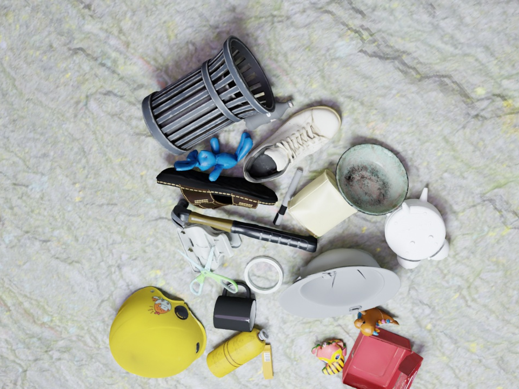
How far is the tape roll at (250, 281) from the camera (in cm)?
117.8
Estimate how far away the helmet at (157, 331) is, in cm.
120.5
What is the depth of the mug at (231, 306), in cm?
118.5
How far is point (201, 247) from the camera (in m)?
1.120
